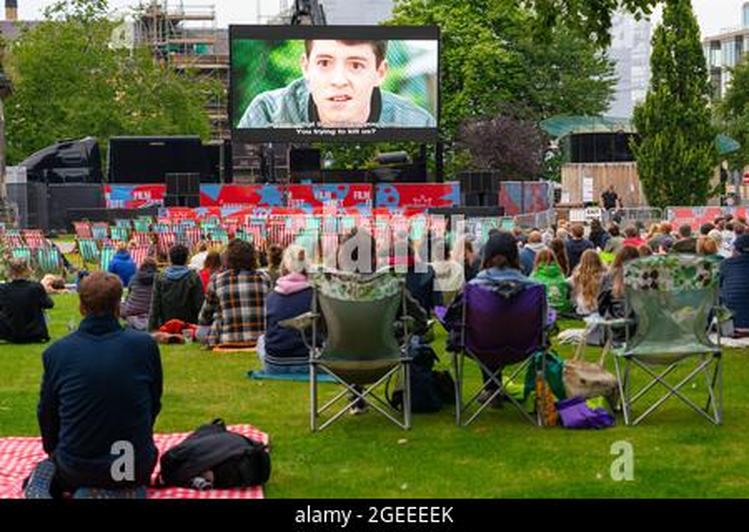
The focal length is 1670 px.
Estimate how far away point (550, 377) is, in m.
11.273
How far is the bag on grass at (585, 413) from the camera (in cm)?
1091.4
